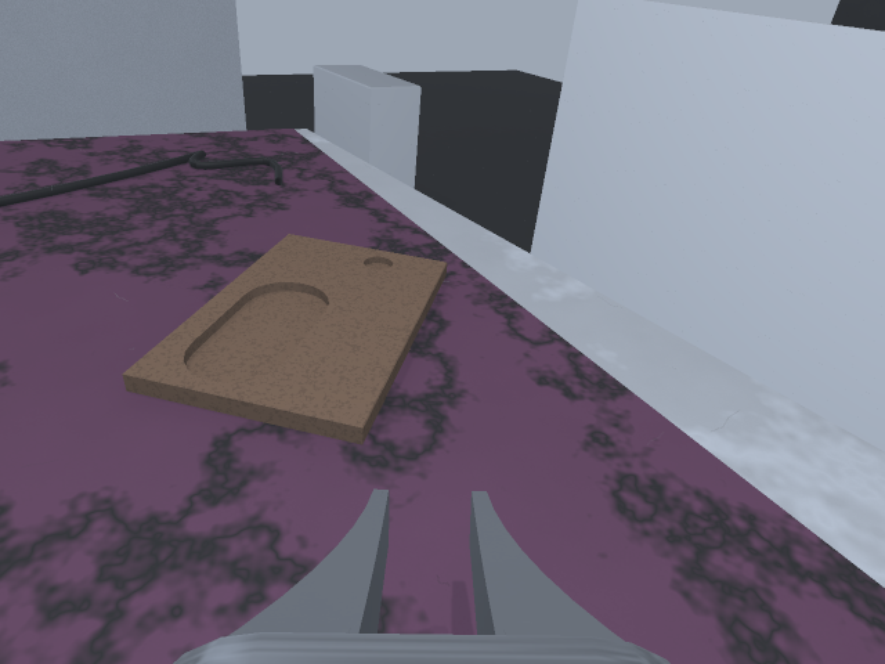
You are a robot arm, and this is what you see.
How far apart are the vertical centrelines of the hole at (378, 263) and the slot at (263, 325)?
8.0 centimeters
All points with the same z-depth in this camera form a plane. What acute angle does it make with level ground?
58 degrees
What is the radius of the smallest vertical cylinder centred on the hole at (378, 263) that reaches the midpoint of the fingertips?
18.5 centimeters
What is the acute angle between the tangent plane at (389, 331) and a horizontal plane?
0 degrees
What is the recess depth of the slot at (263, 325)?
0.5 centimeters
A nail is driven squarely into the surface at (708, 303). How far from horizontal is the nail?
0 degrees
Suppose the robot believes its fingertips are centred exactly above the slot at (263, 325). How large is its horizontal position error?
13.5 centimeters
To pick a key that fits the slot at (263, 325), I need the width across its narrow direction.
3.9 centimeters
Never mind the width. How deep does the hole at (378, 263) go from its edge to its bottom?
0.4 centimeters
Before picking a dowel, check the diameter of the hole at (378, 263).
1.5 centimeters
